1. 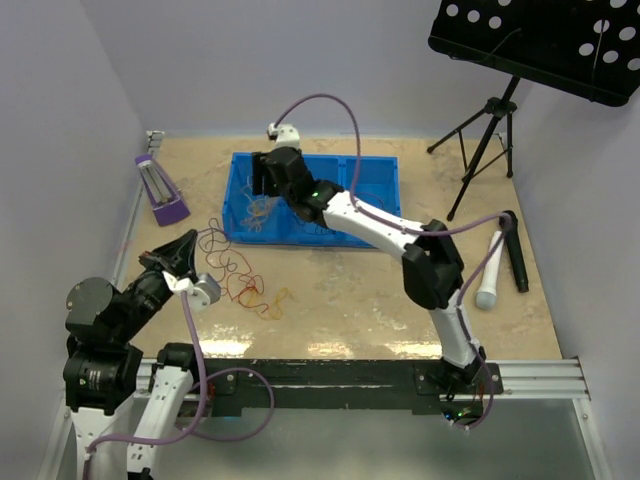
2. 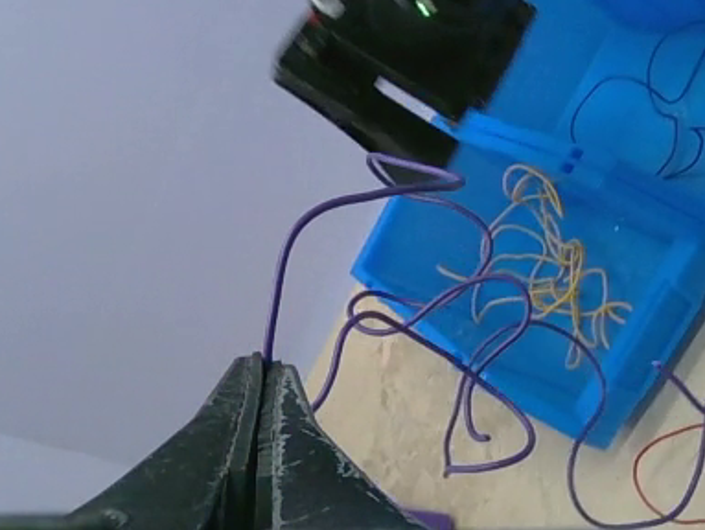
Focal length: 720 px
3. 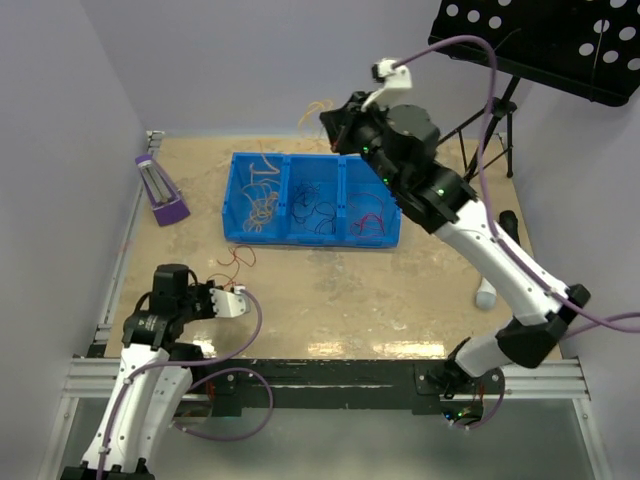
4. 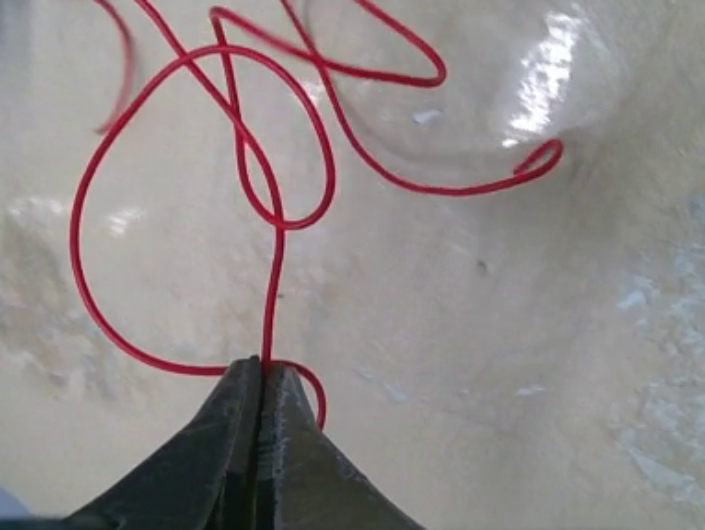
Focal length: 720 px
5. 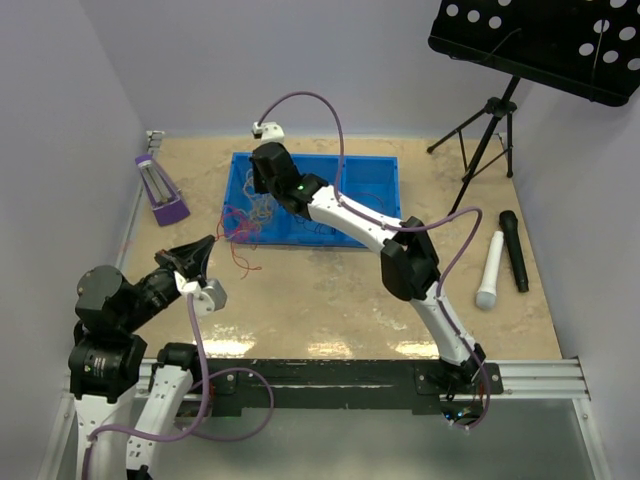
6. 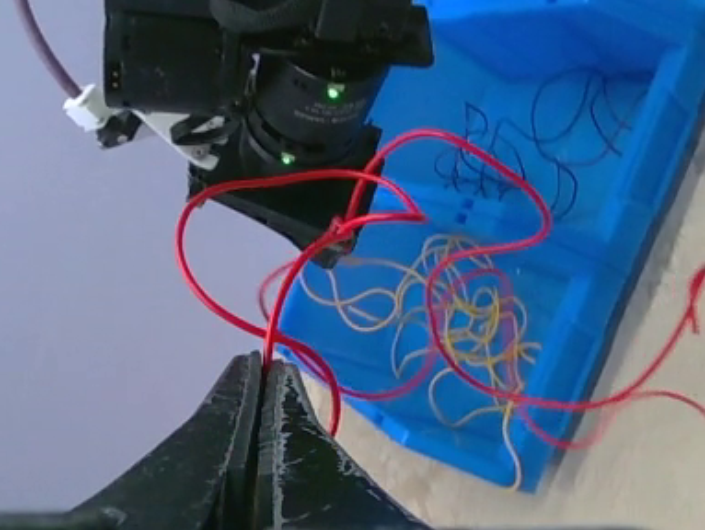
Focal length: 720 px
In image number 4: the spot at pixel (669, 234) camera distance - 17.4 centimetres
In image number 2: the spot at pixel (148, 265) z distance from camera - 75.9 centimetres
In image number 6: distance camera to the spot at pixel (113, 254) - 73.3 centimetres
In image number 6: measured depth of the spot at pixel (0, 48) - 64.4 centimetres
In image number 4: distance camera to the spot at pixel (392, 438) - 23.9 centimetres
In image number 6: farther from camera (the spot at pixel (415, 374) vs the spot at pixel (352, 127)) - the spot at pixel (415, 374)
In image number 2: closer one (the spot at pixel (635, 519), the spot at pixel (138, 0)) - the spot at pixel (635, 519)
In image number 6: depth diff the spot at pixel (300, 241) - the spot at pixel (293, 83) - 10.4 centimetres
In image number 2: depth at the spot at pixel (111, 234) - 73.3 centimetres
